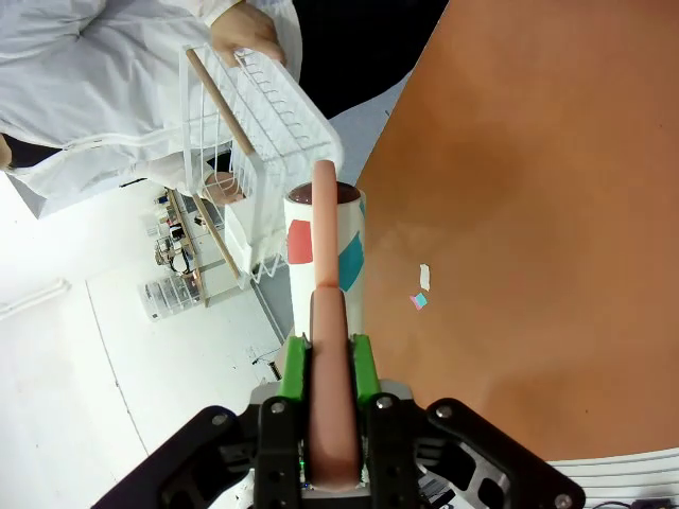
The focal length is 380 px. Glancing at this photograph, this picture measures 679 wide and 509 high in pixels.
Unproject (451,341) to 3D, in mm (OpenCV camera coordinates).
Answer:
(195, 140, 643)

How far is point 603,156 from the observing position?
307 mm

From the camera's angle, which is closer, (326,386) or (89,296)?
(326,386)

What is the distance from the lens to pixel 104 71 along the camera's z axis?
48.2cm

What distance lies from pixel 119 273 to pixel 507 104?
576.6cm

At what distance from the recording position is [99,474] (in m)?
3.811

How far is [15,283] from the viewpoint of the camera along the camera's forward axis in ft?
13.498

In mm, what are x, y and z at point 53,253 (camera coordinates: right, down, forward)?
(-3926, -110, 4235)

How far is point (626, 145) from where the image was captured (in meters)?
0.280

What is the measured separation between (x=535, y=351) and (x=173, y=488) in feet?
1.670

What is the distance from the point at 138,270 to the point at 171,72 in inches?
208.17

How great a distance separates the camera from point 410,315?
0.738 m

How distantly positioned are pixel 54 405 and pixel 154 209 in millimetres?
3139

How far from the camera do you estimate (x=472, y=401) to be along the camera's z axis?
64.0 cm

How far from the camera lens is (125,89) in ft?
1.699

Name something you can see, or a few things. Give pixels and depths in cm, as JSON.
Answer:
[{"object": "scraps", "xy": [422, 279], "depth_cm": 65.4}]

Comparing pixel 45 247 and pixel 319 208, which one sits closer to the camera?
pixel 319 208

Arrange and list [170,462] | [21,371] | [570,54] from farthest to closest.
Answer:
[21,371] → [570,54] → [170,462]
